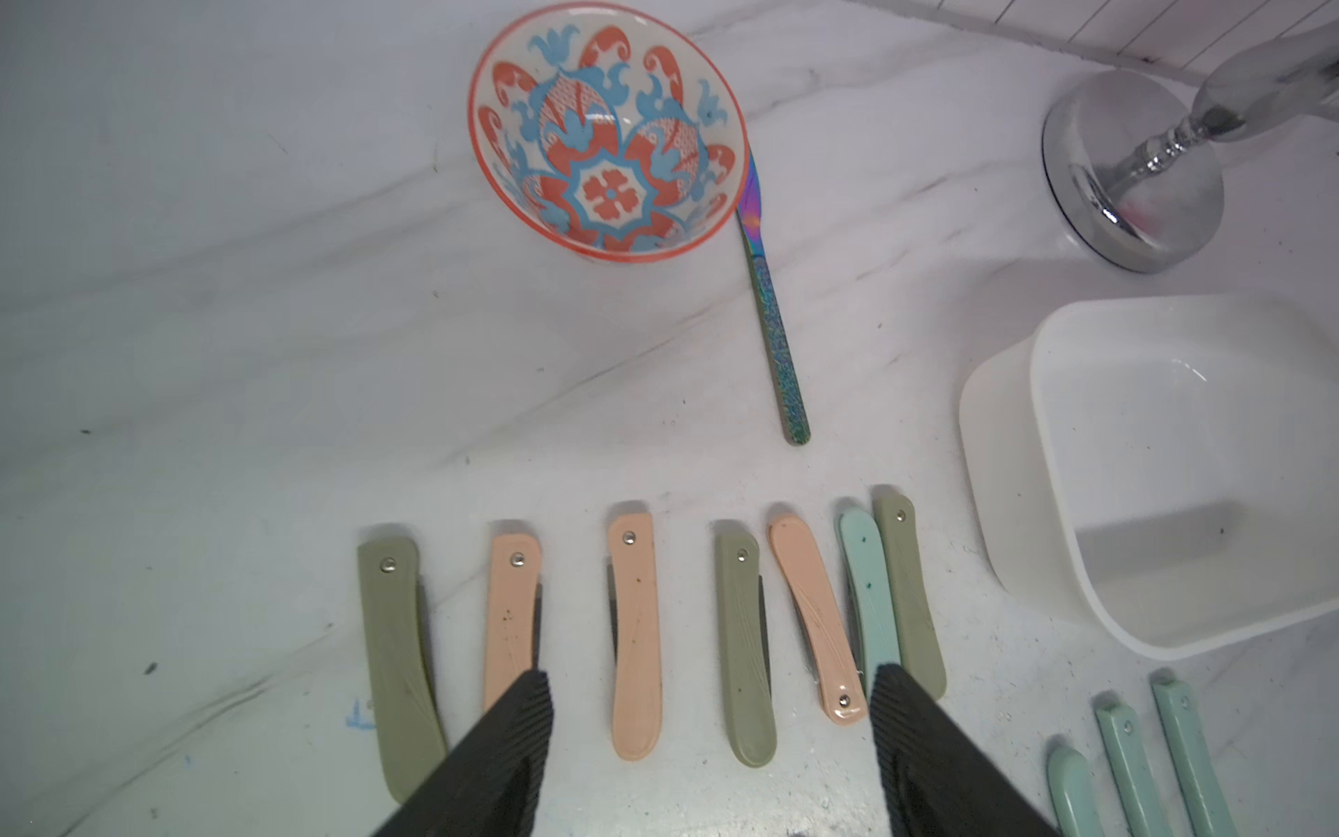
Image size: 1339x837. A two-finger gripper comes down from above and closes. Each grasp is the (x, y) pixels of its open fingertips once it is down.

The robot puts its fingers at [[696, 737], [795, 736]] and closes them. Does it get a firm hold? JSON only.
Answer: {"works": true}

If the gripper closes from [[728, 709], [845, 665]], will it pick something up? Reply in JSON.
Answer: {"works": false, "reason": "finger_hits_object"}

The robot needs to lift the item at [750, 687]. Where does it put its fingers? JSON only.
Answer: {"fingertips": [[675, 706], [811, 702]]}

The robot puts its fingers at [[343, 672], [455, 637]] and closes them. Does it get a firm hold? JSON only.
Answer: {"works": true}

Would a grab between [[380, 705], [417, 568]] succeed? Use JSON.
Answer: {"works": false, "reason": "too_narrow"}

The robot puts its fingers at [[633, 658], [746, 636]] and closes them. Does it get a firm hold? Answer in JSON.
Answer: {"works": false, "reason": "finger_hits_object"}

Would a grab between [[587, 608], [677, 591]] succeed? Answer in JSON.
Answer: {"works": true}

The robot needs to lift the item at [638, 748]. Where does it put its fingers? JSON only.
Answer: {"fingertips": [[575, 644], [693, 625]]}

